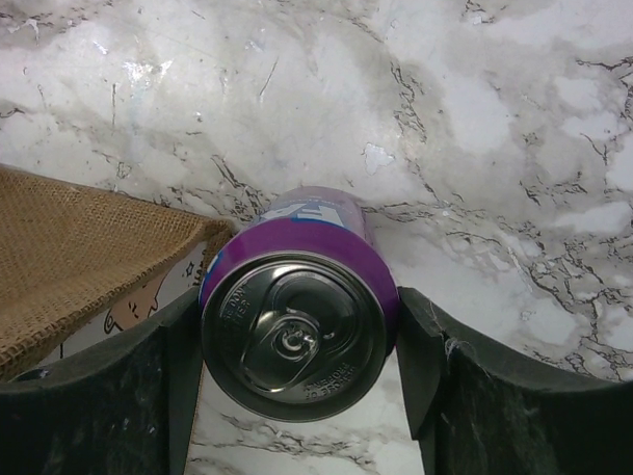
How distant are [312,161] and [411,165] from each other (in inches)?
2.05

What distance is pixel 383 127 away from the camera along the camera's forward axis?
0.21 meters

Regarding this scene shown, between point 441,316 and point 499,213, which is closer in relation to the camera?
point 441,316

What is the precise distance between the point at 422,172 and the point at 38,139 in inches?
8.17

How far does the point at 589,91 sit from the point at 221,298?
0.21 m

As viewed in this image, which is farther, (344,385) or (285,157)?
(285,157)

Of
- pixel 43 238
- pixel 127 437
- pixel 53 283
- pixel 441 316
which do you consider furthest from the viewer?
pixel 43 238

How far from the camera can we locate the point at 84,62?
212 millimetres

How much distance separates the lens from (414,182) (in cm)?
21.8

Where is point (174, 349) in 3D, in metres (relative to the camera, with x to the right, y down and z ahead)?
(-0.037, 0.029, 0.105)

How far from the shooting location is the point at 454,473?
0.08 m

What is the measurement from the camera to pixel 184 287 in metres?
0.20

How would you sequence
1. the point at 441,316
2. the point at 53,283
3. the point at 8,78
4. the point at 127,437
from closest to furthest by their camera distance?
the point at 127,437 < the point at 441,316 < the point at 53,283 < the point at 8,78

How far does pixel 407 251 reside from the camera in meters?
0.23

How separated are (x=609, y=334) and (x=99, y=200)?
29.4cm

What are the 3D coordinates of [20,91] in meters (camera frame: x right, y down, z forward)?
(-0.156, -0.077, 0.217)

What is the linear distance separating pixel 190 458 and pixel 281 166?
20.0 cm

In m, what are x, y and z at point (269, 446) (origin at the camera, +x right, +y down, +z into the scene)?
(-0.030, 0.135, 0.260)

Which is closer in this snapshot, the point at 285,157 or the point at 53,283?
the point at 53,283

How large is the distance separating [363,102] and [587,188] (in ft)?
0.42

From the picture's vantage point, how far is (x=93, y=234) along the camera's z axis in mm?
200

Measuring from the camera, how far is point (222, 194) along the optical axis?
0.22m

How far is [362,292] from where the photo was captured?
4.59 inches
